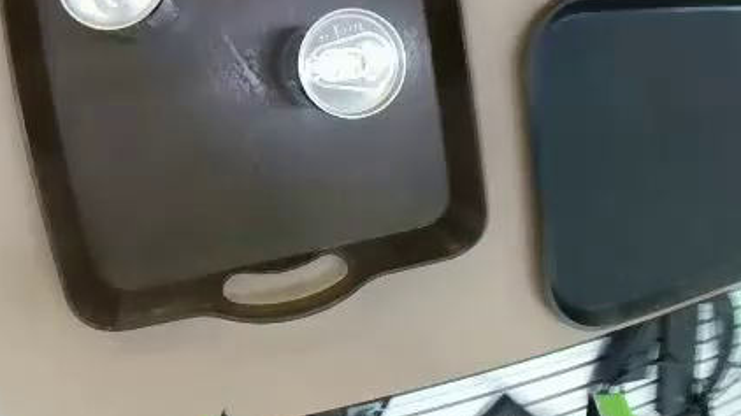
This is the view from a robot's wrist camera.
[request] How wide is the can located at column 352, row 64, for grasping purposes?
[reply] 5.2 cm.
